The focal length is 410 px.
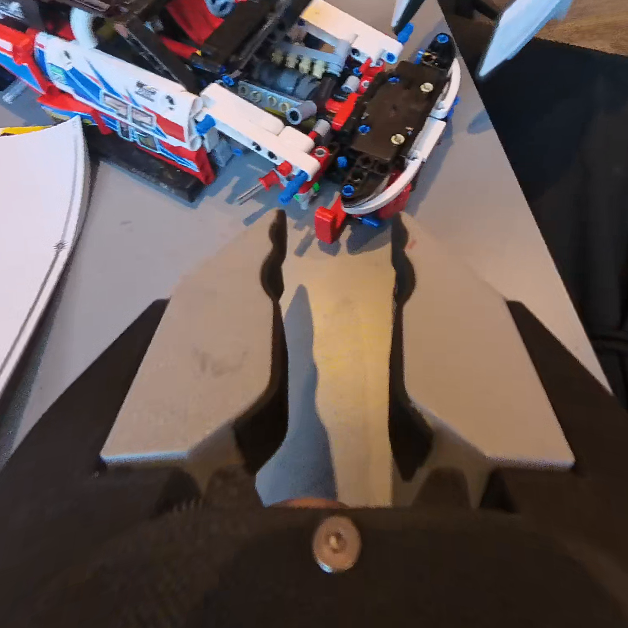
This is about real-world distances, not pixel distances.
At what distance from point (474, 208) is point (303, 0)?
12.7cm

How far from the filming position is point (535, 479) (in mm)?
63

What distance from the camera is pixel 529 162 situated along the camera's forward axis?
279 millimetres

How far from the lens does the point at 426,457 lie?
0.246 feet

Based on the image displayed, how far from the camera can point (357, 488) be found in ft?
0.544

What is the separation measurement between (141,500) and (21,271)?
0.186 metres

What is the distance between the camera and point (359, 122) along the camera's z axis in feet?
0.574

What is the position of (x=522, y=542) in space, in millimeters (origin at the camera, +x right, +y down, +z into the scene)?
(25, 27, 53)

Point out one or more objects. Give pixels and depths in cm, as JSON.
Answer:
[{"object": "grey desk", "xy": [146, 241], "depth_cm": 20.7}]

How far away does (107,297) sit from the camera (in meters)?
0.199

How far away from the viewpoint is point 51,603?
52 millimetres

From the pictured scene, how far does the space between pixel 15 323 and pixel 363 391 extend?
0.154m

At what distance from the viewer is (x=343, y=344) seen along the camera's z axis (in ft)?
0.598

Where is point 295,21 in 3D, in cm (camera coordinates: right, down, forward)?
(-0.9, -13.8, 17.8)

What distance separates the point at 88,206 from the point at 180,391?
182mm
